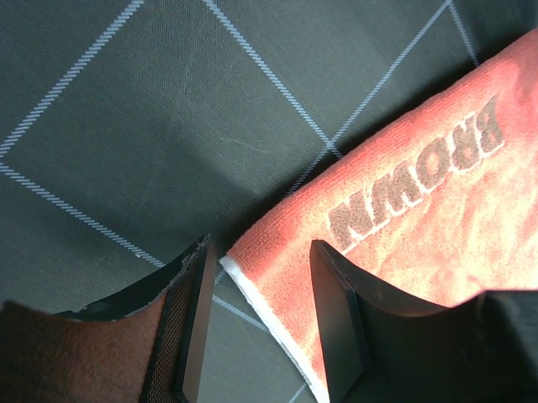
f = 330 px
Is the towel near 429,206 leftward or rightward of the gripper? right
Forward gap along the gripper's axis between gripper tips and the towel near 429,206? 5.2 centimetres
